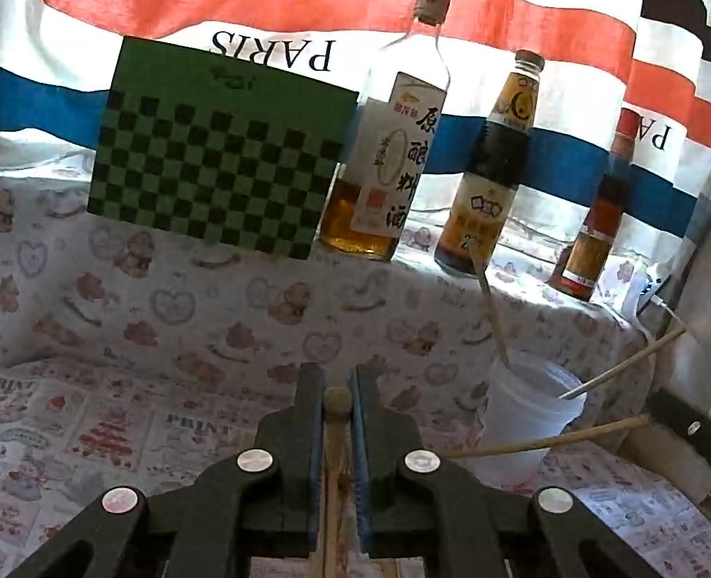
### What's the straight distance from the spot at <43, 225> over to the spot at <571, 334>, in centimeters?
54.9 cm or so.

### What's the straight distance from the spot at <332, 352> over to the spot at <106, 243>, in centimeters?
21.4 cm or so.

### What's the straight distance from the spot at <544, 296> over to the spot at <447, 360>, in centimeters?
14.4 cm or so.

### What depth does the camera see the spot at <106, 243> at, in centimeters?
Roughly 29.8 cm.

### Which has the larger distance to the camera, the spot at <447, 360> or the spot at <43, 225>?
Probably the spot at <447, 360>.

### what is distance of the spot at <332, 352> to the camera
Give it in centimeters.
The depth is 38.6 cm.

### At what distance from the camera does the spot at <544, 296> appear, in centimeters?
Approximately 46.6 cm.

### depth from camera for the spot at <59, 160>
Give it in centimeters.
Maybe 32.2 cm.

